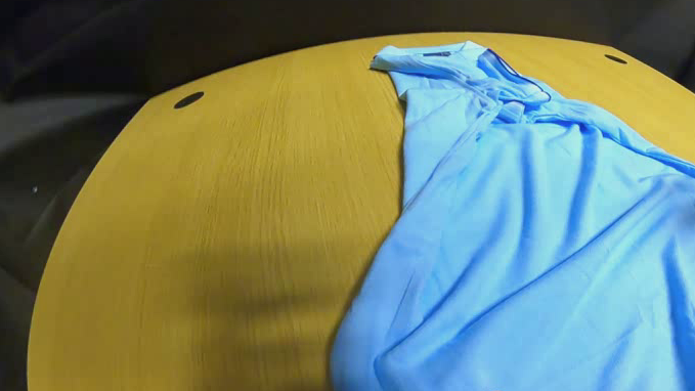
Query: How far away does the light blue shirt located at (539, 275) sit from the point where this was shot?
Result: 15.0 centimeters
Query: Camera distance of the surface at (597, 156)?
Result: 21.2 centimeters
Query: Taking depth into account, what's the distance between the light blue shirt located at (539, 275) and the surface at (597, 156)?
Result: 14.9 centimeters
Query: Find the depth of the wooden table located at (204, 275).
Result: 20.2 centimeters
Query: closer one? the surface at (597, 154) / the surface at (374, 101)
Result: the surface at (597, 154)
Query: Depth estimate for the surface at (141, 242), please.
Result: 24.7 centimeters
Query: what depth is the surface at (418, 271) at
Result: 16.4 centimeters
